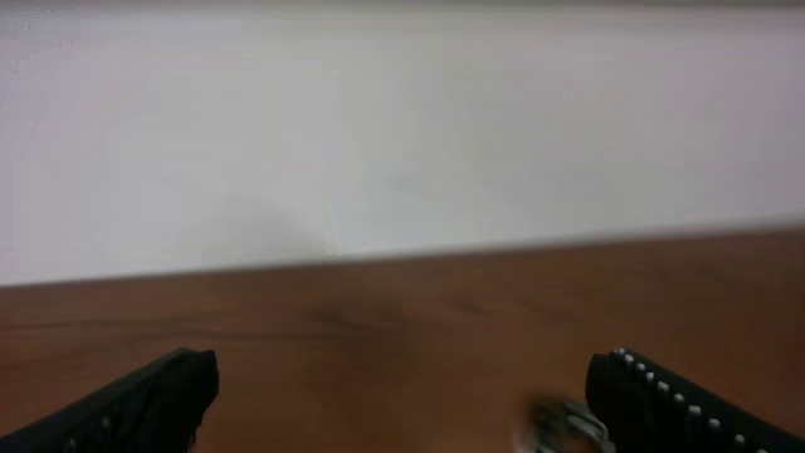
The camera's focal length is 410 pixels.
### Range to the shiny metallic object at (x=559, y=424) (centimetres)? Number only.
48.3

